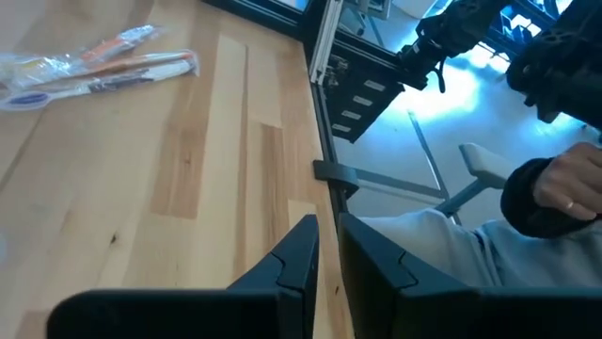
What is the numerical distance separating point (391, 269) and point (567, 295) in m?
0.033

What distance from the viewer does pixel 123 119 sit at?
0.928ft

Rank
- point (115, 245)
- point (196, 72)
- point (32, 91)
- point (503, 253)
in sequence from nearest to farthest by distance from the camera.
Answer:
point (115, 245) → point (32, 91) → point (196, 72) → point (503, 253)

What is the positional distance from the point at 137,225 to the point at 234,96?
0.197 meters

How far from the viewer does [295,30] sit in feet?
1.704

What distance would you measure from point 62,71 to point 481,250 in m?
0.765

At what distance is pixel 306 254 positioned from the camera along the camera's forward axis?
7.2cm

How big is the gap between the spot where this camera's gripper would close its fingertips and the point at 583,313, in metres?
0.078

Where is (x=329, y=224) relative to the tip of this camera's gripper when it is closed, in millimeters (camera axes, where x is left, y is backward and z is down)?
(-18, -211, 36)

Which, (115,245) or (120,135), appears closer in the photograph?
(115,245)

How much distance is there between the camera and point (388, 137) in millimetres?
2071

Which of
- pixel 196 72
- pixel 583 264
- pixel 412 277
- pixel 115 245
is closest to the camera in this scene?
pixel 412 277

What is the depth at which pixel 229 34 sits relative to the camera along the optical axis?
446 millimetres

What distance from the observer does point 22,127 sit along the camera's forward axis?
0.237 meters

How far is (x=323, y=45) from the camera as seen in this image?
474mm

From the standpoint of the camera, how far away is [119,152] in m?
0.262

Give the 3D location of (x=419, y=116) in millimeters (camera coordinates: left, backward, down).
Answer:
(-934, -2448, -452)

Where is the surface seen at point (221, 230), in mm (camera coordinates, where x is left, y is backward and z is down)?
(70, -263, 50)

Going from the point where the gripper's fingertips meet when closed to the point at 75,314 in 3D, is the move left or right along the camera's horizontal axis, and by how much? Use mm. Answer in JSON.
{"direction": "left", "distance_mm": 36}

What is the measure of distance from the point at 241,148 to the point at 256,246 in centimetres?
11.1

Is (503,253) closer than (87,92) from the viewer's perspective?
No

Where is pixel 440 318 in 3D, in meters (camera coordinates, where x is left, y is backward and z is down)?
(-0.020, -0.043, 0.021)

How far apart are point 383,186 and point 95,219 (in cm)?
161.8

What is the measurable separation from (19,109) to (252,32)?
1.073 ft

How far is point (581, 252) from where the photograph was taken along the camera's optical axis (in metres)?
0.515

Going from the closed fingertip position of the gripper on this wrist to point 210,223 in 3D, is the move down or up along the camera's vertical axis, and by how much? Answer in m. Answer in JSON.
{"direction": "down", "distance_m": 0.025}

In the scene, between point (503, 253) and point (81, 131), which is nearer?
point (81, 131)
